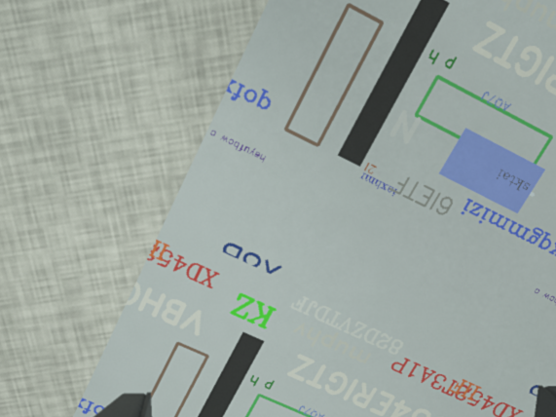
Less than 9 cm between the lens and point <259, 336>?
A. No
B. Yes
A
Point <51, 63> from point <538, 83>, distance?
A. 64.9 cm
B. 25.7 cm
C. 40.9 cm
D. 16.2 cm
D
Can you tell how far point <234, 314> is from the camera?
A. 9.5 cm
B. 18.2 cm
B
